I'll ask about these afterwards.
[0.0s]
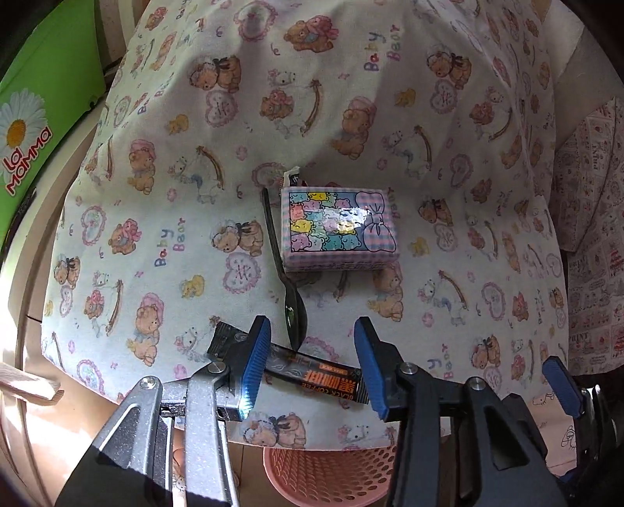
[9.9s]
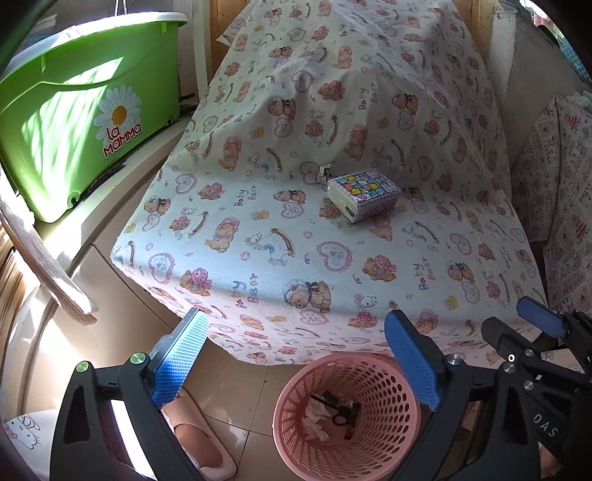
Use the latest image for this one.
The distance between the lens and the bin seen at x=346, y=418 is 0.42 m.
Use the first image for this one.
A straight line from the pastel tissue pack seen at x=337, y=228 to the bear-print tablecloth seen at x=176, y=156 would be 0.14 m long.
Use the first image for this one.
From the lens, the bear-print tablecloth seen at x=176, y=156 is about 0.15 m away.
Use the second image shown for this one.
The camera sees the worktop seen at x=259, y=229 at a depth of 0.23 m.
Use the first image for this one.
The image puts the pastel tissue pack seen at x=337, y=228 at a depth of 0.14 m.
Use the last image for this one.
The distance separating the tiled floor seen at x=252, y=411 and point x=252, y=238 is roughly 0.46 m.
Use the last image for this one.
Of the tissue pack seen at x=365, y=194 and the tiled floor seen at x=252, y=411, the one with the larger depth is the tiled floor.
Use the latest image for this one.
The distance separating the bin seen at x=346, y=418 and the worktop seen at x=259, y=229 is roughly 0.50 m.
